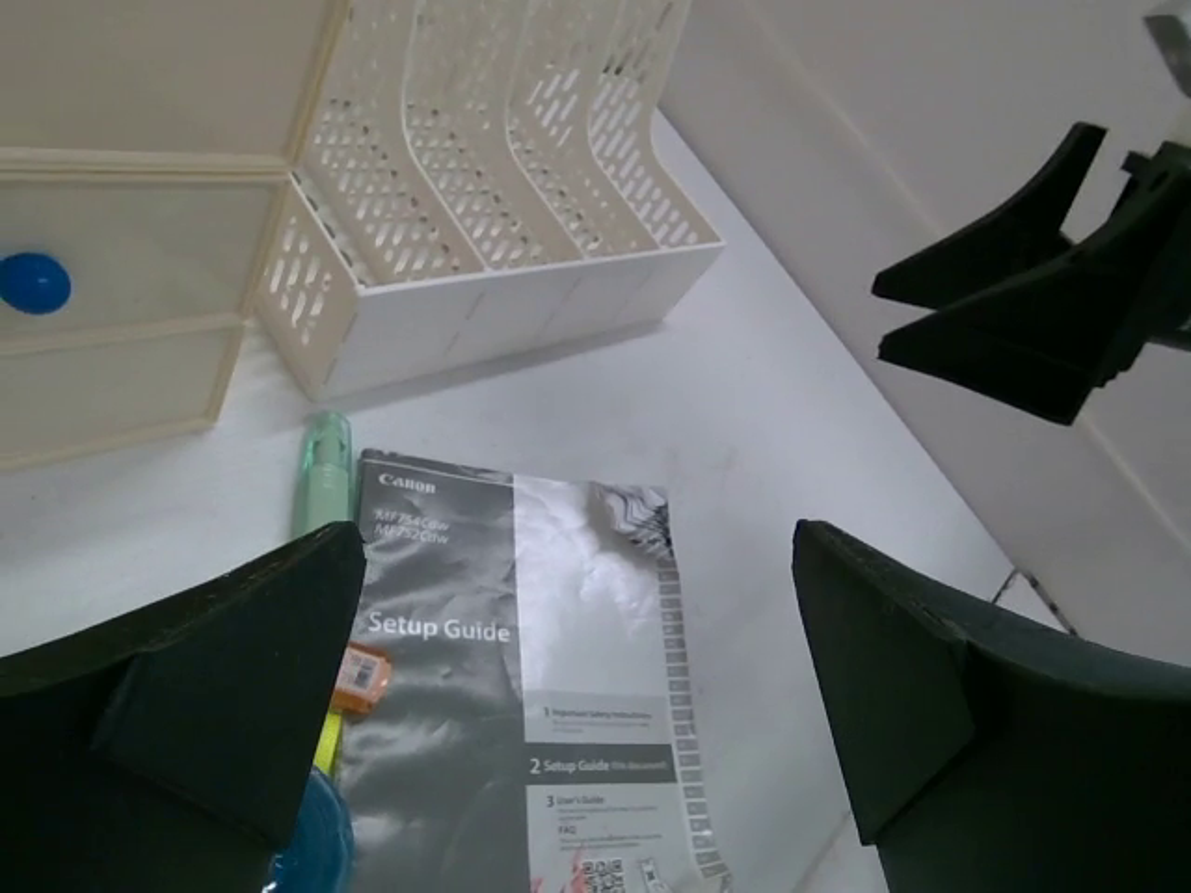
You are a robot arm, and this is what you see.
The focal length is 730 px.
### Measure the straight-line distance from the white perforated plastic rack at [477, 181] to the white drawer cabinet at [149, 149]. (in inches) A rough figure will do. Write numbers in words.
fifteen inches

